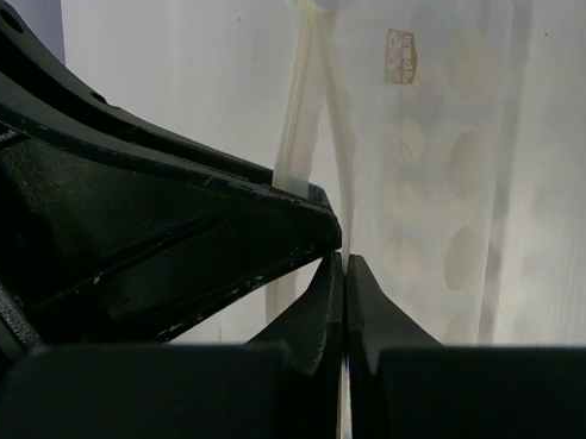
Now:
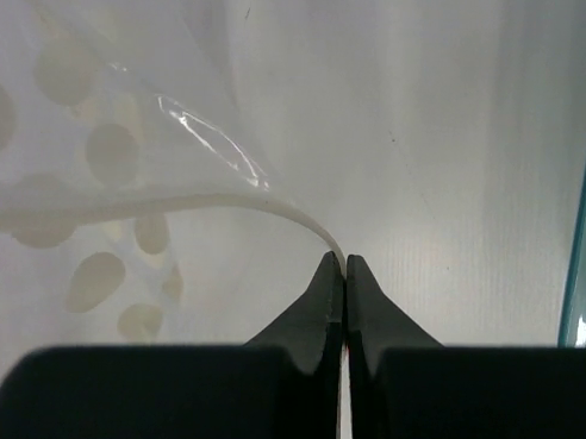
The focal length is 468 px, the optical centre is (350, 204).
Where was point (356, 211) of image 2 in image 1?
[494, 113]
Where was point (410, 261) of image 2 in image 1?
[549, 164]
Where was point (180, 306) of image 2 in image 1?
hidden
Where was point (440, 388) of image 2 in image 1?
on the gripper
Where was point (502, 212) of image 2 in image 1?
out of view
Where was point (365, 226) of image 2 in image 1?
[502, 129]
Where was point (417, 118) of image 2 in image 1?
[575, 9]
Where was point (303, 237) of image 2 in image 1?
[431, 144]
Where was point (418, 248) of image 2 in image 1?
[560, 150]
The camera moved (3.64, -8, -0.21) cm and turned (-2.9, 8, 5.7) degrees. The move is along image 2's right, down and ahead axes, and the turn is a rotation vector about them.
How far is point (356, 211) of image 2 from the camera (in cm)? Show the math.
Match in image 1: (494, 113)
Lens distortion: small
With the camera's turn undone = (494, 113) rotated by (2.9, -8, -5.7) degrees = (416, 81)
Shift in y = 81 - 211 = -130 px
Pixels from centre = 81 - 204 = -123 px
Depth = (focal length * move down - pixels from centre * move ahead) / shift = (468 * (-8) - (-123) * (-0.21)) / (-130) = (-3744 - 25.83) / (-130) = -3769.83 / (-130) = 29.0 cm
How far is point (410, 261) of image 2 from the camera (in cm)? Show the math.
Match in image 1: (549, 164)
Lens distortion: small
With the camera's turn undone = (549, 164) rotated by (2.9, -8, -5.7) degrees = (471, 127)
Shift in y = 127 - 261 = -134 px
Pixels from centre = 127 - 204 = -77 px
Depth = (focal length * move down - pixels from centre * move ahead) / shift = (468 * (-8) - (-77) * (-0.21)) / (-134) = (-3744 - 16.17) / (-134) = -3760.17 / (-134) = 28.1 cm
